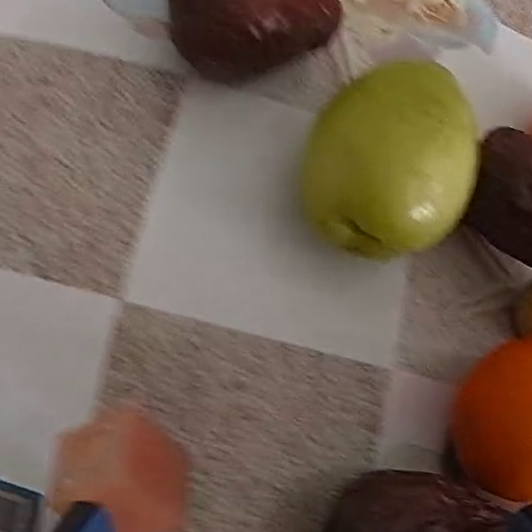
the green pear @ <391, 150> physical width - 4 cm
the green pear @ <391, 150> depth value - 12 cm
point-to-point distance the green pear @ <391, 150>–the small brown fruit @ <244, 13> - 5 cm
